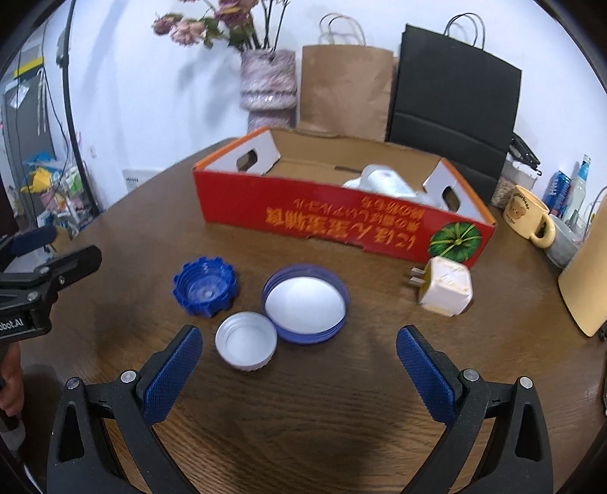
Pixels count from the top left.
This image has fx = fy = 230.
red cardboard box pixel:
<342, 224>
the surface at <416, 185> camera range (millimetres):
378
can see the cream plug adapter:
Yes.
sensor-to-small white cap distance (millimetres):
142
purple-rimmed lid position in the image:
<305, 304>
